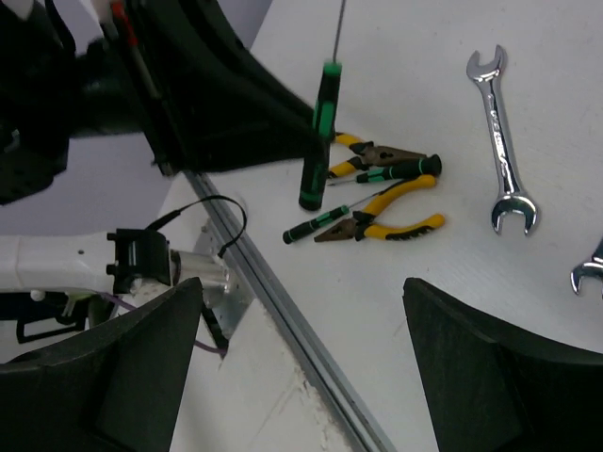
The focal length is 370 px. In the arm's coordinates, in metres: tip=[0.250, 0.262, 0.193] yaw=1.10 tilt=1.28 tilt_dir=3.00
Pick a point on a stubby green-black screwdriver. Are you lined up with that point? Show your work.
Stubby green-black screwdriver: pixel (315, 173)
Where the gripper would land if it went straight down: (497, 310)
Gap right in the picture ≈ -0.043 m
Gap up in the picture ≈ 0.080 m
Picture right, in the arm's axes = (cos(yaw), sin(yaw)) = (cos(1.10), sin(1.10)) = (0.454, 0.891)
Picture up, in the arm's axes = (-sin(yaw), cos(yaw)) = (-0.891, 0.454)
Move = gap right × picture right + gap up × picture up = -0.043 × (0.454, 0.891) + 0.080 × (-0.891, 0.454) = (-0.091, -0.002) m
New position = tip + move = (0.250, 0.262) + (-0.091, -0.002) = (0.159, 0.260) m
Length of the move = √((-0.091)² + (-0.002)²) = 0.091 m
Lined up (within 0.02 m)? 0.091 ≥ 0.02, so no
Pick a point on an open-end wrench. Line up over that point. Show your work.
Open-end wrench: pixel (513, 200)
Where the gripper would land if it went straight down: (497, 310)
Gap right in the picture ≈ 0.027 m
Gap up in the picture ≈ 0.081 m
Picture right, in the arm's axes = (cos(yaw), sin(yaw)) = (cos(1.10), sin(1.10)) = (0.454, 0.891)
Picture up, in the arm's axes = (-sin(yaw), cos(yaw)) = (-0.891, 0.454)
Move = gap right × picture right + gap up × picture up = 0.027 × (0.454, 0.891) + 0.081 × (-0.891, 0.454) = (-0.060, 0.061) m
New position = tip + move = (0.250, 0.262) + (-0.060, 0.061) = (0.190, 0.323) m
Length of the move = √((-0.060)² + 0.061²) = 0.086 m
Lined up before the move (within 0.02 m)? 0.086 ≥ 0.02, so no
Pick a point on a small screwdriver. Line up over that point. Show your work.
Small screwdriver: pixel (411, 169)
Where the gripper would land if it went straight down: (497, 310)
Gap right in the picture ≈ -0.052 m
Gap up in the picture ≈ 0.133 m
Picture right, in the arm's axes = (cos(yaw), sin(yaw)) = (cos(1.10), sin(1.10)) = (0.454, 0.891)
Picture up, in the arm's axes = (-sin(yaw), cos(yaw)) = (-0.891, 0.454)
Move = gap right × picture right + gap up × picture up = -0.052 × (0.454, 0.891) + 0.133 × (-0.891, 0.454) = (-0.142, 0.014) m
New position = tip + move = (0.250, 0.262) + (-0.142, 0.014) = (0.108, 0.276) m
Length of the move = √((-0.142)² + 0.014²) = 0.143 m
Lined up before the move (within 0.02 m)? 0.143 ≥ 0.02, so no
